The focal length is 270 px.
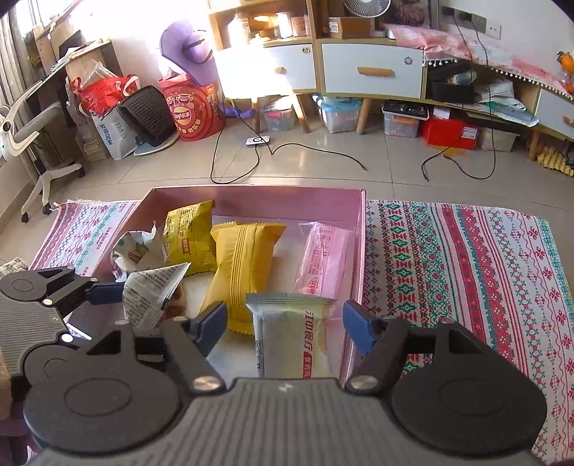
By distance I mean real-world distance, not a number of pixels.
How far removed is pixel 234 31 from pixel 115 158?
38.60 inches

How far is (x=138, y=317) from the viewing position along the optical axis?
0.174 metres

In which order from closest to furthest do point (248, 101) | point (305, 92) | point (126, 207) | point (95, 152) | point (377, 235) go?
point (377, 235) → point (126, 207) → point (305, 92) → point (248, 101) → point (95, 152)

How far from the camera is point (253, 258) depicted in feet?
0.662

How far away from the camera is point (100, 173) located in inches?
47.35

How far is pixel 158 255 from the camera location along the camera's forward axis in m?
0.238

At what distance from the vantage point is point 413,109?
2.771ft

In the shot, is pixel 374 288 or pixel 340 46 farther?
pixel 340 46

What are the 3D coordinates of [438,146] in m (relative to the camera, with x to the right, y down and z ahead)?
(0.620, -0.394, 0.898)

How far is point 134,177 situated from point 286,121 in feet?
2.413

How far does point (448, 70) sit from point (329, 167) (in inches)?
23.27

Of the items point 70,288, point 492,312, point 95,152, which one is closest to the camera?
point 70,288

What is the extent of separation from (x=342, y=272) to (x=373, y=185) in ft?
2.200

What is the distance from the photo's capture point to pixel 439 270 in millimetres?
220

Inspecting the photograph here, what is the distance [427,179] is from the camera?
79.0 centimetres

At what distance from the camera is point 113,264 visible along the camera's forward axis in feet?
0.717

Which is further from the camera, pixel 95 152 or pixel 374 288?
pixel 95 152

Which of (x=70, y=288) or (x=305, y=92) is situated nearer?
(x=70, y=288)

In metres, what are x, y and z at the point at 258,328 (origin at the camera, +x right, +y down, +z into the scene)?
(-0.018, 0.056, 0.170)

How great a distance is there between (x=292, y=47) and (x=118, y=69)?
44.72 inches

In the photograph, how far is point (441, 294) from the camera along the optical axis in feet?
0.671

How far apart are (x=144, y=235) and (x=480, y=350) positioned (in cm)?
26.6

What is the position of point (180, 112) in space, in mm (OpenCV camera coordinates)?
(-484, -612, 1065)
